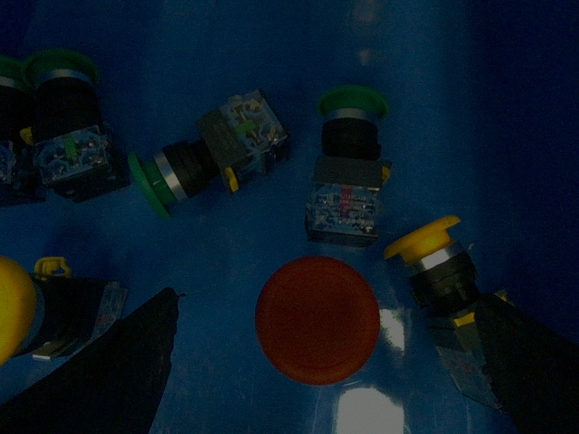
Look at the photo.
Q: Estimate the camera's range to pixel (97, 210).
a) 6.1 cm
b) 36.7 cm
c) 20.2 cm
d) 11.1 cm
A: c
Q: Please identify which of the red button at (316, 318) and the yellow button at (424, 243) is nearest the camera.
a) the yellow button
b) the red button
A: b
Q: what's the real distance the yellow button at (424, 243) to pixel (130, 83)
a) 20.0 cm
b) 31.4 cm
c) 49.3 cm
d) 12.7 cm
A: a
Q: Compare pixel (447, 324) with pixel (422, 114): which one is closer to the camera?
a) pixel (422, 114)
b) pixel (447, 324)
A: b
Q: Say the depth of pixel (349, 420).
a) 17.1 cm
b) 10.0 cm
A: a
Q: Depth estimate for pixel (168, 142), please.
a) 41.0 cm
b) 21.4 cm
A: b
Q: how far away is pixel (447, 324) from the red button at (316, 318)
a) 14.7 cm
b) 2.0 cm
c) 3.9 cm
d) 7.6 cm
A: d
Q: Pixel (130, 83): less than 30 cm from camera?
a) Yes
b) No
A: a
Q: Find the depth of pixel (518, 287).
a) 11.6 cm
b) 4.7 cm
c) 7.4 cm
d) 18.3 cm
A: d
